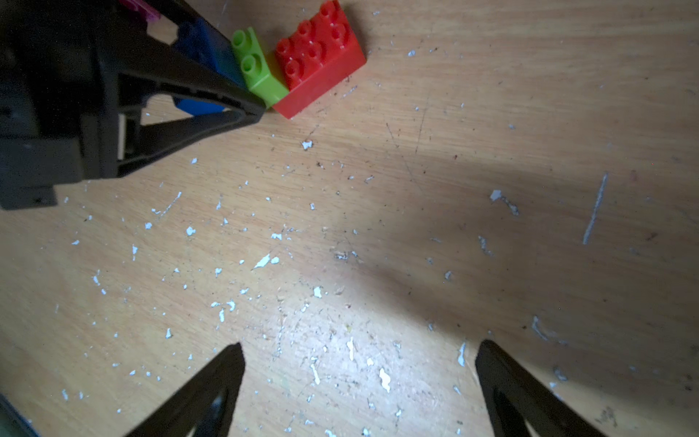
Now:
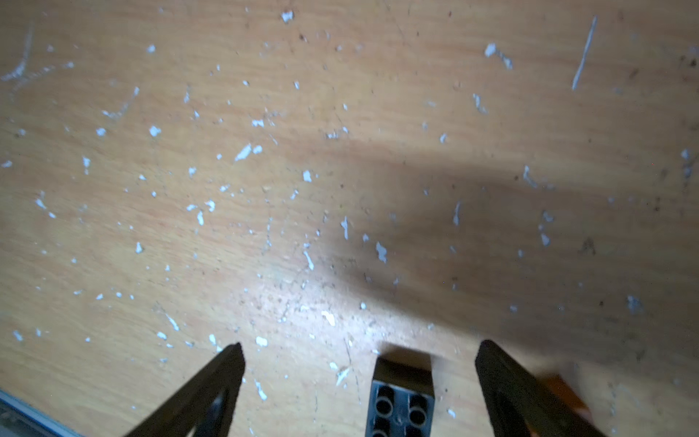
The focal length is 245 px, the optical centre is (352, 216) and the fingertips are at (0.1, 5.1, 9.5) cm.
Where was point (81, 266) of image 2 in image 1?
[121, 341]
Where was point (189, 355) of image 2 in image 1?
out of view
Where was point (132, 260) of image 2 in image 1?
[162, 343]
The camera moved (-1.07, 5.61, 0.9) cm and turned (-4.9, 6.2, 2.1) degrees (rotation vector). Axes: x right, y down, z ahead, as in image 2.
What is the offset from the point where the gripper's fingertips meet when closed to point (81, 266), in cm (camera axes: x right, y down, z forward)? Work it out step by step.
In image 1: (121, 341)
Lens distortion: small, but non-square pixels can throw off triangulation
Depth by eye ≈ 19.1 cm
Right of the camera ≈ -21.2 cm
Down from the camera ≈ 3.6 cm
From the fingertips = (right, down, depth) - fingertips = (-21.2, 3.6, 19.1) - (0.1, 5.1, 9.5) = (-21.3, -1.5, 9.6) cm
Would closing now pinch that exact spot? no
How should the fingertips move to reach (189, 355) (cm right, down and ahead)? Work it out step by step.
In image 1: out of view, so can't triangulate
Depth by eye ≈ 17.1 cm
Right of the camera ≈ -11.5 cm
Down from the camera ≈ 9.1 cm
From the fingertips = (right, down, depth) - fingertips = (-11.5, 9.1, 17.1) - (0.1, 5.1, 9.5) = (-11.6, 4.0, 7.6) cm
Would closing now pinch that exact spot? no
